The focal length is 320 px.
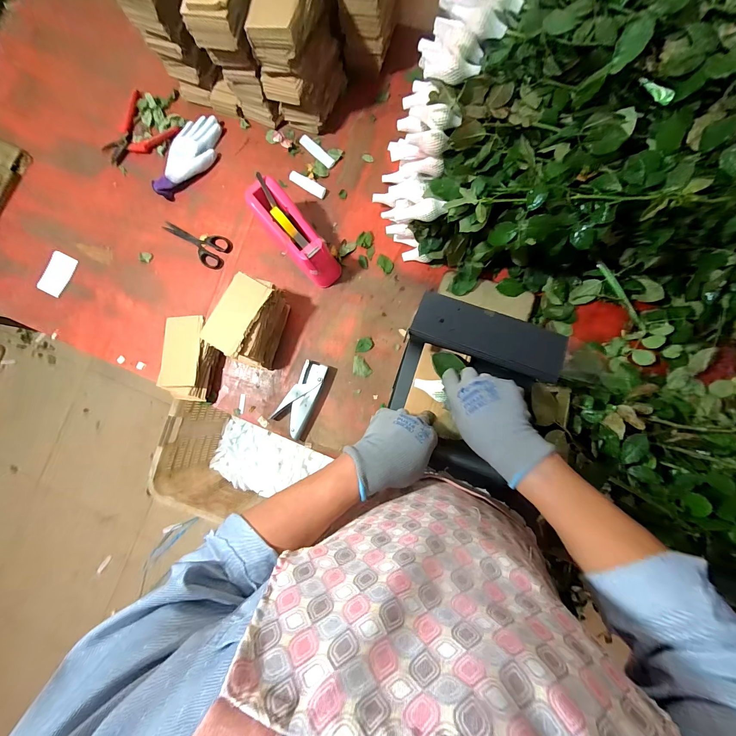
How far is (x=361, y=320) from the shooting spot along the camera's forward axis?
0.638 metres

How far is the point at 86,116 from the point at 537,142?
3.270 ft

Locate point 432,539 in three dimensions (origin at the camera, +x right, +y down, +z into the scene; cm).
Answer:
(5.5, 14.8, 27.2)

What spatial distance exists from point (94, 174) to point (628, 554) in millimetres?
1128

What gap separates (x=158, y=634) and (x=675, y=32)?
907mm

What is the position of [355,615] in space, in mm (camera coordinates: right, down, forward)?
(-8, 152, 195)

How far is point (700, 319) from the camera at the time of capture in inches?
21.54

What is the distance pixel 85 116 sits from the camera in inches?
29.53

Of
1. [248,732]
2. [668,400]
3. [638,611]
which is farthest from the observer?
[668,400]

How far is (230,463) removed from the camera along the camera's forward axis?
136.1 centimetres

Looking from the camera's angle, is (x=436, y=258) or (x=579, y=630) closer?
(x=579, y=630)

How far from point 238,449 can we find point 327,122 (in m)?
1.220

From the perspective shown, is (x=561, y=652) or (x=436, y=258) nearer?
(x=561, y=652)

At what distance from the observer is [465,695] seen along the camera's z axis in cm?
15.4

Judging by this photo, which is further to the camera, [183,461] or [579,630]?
[183,461]

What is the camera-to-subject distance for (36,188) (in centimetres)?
73.2

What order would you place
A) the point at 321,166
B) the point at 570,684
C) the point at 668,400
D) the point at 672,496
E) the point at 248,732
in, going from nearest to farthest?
the point at 248,732
the point at 570,684
the point at 672,496
the point at 668,400
the point at 321,166

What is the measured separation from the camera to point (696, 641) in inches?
9.66

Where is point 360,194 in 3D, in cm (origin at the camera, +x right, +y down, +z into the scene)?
(-1.7, -36.5, 66.4)

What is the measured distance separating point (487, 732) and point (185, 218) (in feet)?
2.860

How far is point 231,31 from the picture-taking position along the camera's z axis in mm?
511

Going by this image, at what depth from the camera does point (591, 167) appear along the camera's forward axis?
485mm

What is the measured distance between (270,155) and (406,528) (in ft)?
2.559
